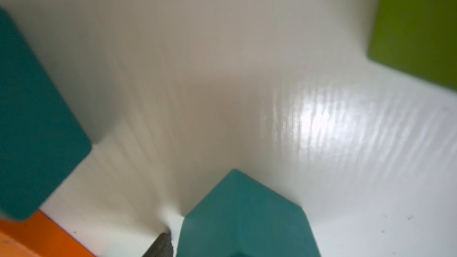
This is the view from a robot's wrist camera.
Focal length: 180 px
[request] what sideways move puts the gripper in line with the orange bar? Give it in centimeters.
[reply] Just about 9.0 centimetres to the left.
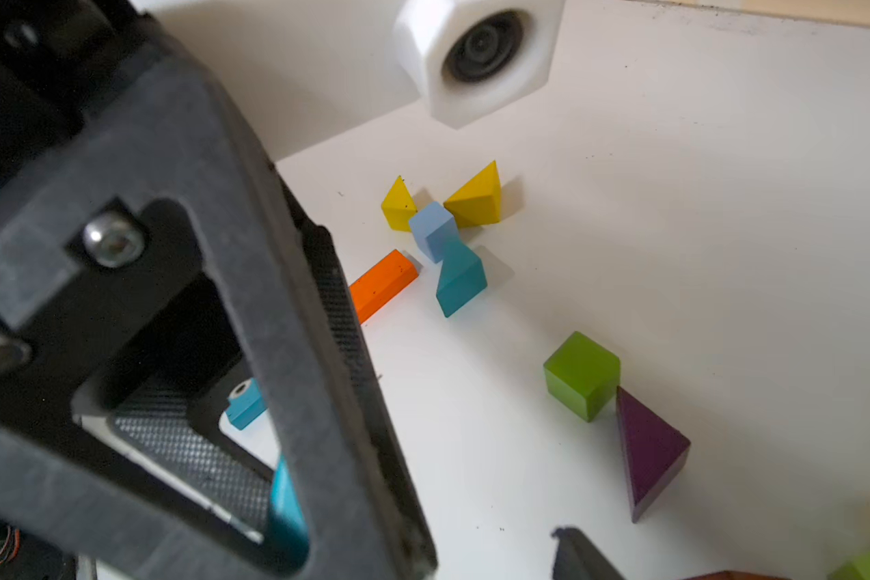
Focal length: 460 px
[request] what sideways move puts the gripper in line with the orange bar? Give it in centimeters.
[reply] Just about 0.6 centimetres to the right.
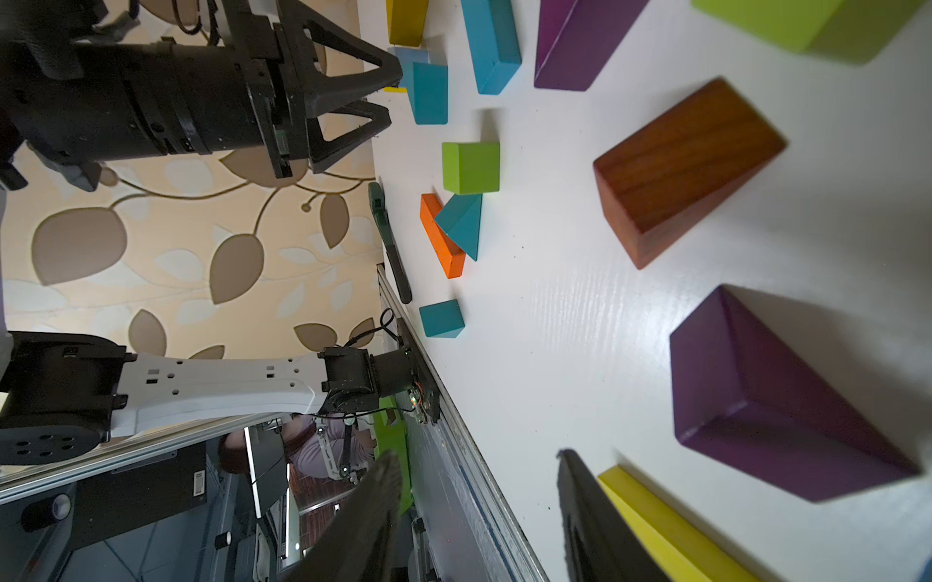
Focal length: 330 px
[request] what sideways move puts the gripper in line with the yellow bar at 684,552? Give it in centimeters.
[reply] Just about 7.8 centimetres to the right.
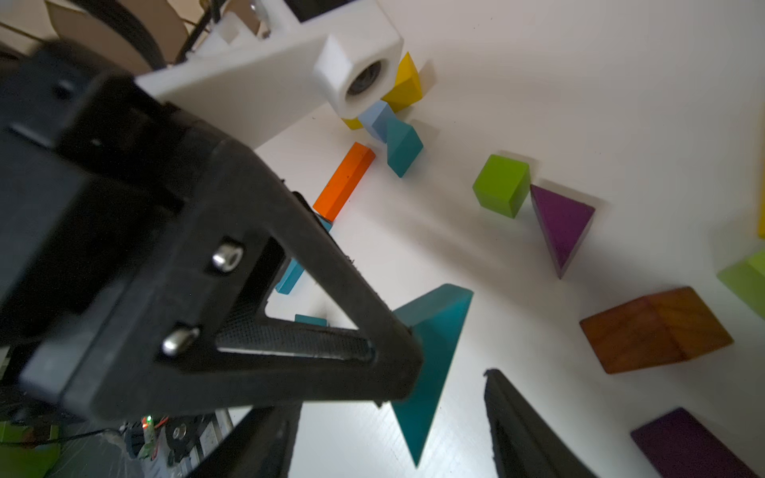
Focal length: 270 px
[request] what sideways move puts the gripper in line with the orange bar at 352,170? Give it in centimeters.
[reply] Just about 4.4 centimetres to the left.
